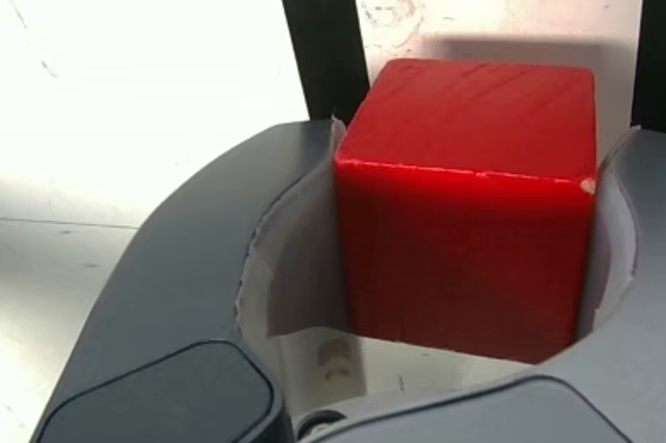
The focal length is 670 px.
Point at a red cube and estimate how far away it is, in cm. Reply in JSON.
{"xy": [464, 161], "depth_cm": 10.7}
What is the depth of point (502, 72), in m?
0.130
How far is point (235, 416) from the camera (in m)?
0.069
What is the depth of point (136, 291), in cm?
8.7
